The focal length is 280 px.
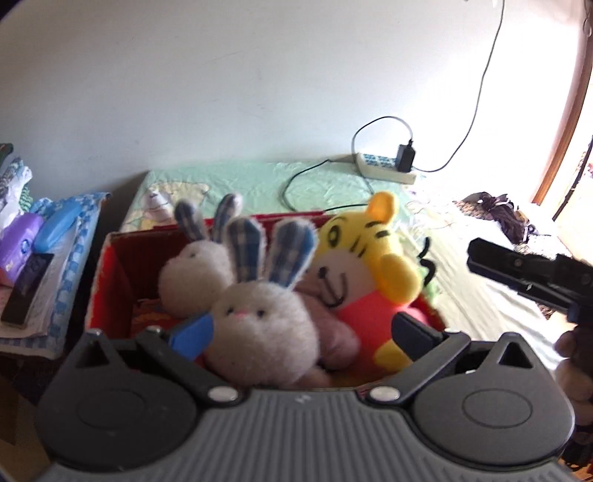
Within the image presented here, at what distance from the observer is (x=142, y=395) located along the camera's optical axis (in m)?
0.05

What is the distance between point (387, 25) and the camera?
482mm

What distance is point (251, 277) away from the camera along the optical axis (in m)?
0.19

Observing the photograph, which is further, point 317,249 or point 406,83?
point 406,83

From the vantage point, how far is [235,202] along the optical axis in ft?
0.78

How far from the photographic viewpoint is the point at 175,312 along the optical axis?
20.3 cm

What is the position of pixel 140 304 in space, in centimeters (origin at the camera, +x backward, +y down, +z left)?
(-26.8, 6.5, 18.9)

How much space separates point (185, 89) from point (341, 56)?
362 millimetres

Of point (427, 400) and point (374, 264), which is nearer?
point (427, 400)

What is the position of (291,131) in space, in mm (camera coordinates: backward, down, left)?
(-637, -282, 38)

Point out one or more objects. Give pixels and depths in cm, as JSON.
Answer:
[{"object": "pink plush", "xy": [334, 334], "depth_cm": 19.7}, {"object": "red cardboard box", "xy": [111, 274], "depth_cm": 21.7}, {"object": "yellow tiger toy", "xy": [365, 260], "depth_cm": 22.1}, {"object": "white rabbit toy", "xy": [265, 330], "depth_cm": 15.8}]

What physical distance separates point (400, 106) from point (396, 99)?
0.082 feet

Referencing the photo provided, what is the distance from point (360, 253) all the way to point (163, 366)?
181mm

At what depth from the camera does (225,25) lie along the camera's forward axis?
1.370 ft

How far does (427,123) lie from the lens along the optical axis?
2.304 feet

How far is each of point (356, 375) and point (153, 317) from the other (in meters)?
0.21

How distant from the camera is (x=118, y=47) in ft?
1.20

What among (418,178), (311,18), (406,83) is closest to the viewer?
(311,18)
